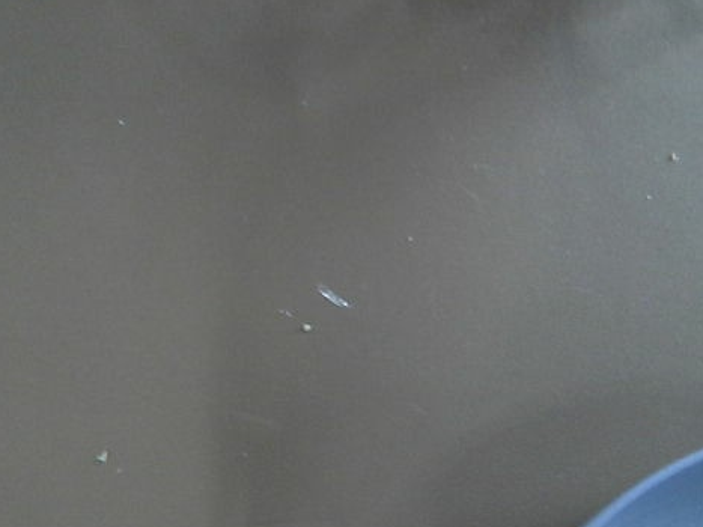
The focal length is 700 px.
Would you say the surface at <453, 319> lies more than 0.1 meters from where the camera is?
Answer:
Yes.
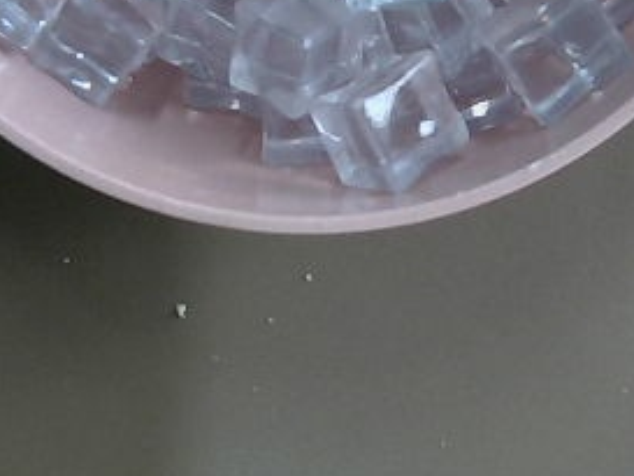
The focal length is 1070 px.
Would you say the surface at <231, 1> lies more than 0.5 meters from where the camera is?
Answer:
No.
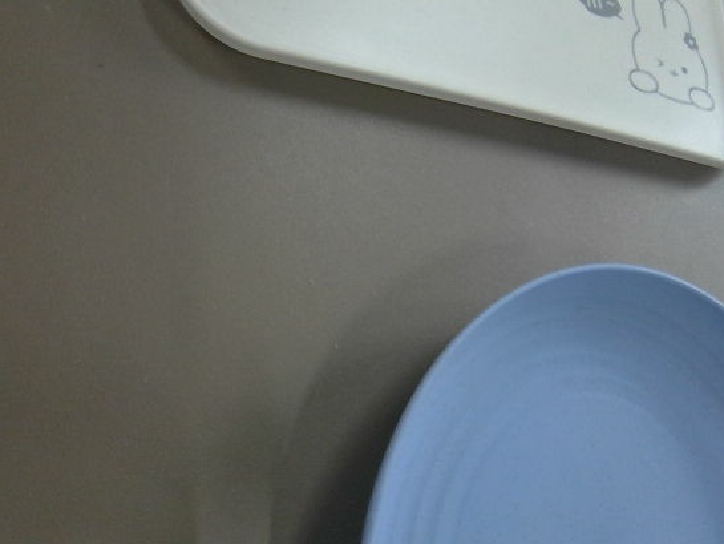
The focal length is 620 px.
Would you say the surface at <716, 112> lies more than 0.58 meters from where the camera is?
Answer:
No.
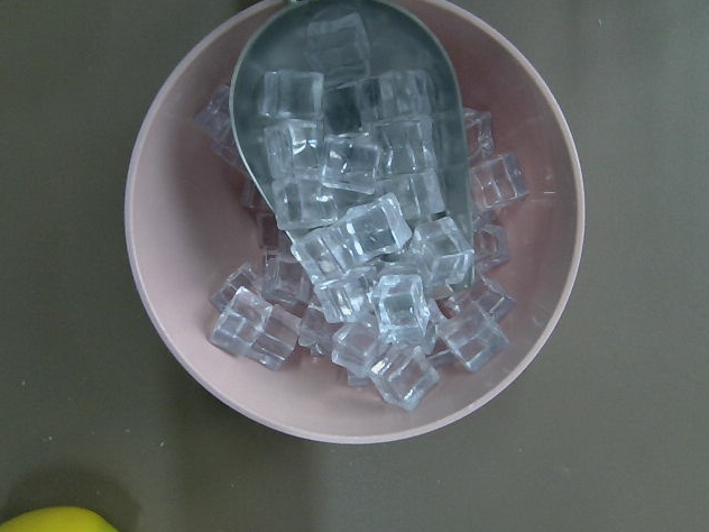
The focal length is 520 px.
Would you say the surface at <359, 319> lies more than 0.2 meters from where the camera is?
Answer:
Yes.
